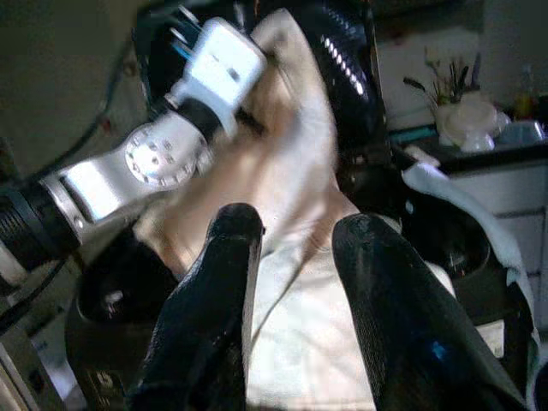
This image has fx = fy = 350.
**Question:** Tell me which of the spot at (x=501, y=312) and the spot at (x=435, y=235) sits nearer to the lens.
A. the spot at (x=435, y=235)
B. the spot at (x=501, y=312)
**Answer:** B. the spot at (x=501, y=312)

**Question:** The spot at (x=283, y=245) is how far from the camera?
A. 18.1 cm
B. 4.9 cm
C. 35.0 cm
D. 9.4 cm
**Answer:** C. 35.0 cm

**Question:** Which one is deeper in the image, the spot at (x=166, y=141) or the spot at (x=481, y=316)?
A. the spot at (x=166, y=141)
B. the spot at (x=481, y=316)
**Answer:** B. the spot at (x=481, y=316)

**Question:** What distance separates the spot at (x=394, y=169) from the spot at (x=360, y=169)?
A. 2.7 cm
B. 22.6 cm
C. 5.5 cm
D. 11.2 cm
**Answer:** C. 5.5 cm

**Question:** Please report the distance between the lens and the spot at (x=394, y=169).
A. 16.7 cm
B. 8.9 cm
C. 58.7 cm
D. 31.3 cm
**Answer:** C. 58.7 cm

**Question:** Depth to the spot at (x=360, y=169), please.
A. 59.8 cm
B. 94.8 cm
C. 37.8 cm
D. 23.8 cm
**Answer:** A. 59.8 cm

